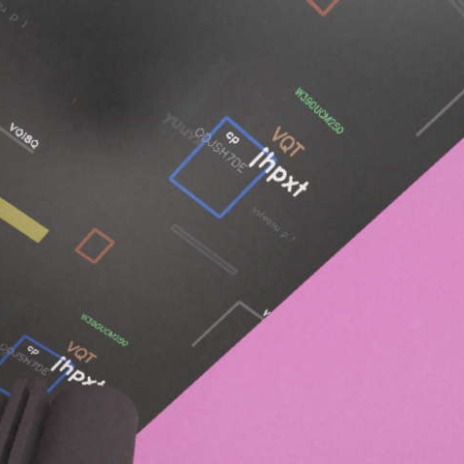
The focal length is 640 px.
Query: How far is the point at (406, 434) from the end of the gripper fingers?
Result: I'd put it at 0.141 metres.
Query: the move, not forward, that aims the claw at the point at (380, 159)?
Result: About 0.063 metres to the right and 0.015 metres up.
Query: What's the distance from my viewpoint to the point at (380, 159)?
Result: Around 0.140 metres.
